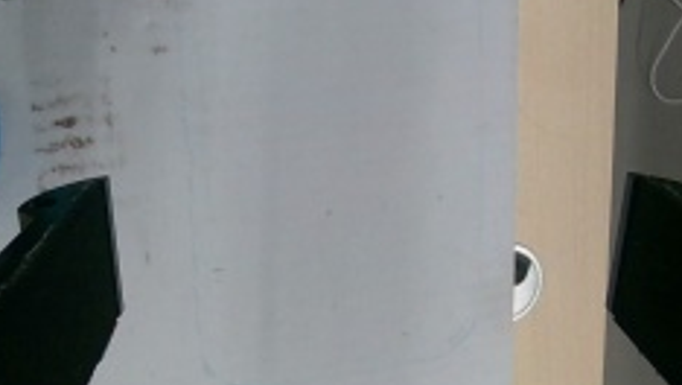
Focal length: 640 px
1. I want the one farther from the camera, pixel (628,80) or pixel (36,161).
Pixel (628,80), I'd say.
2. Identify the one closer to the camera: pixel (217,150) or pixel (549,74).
Pixel (217,150) is closer.
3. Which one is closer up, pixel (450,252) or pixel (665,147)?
Pretty sure it's pixel (450,252).
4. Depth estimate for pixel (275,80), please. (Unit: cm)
It's roughly 34.9 cm from the lens.
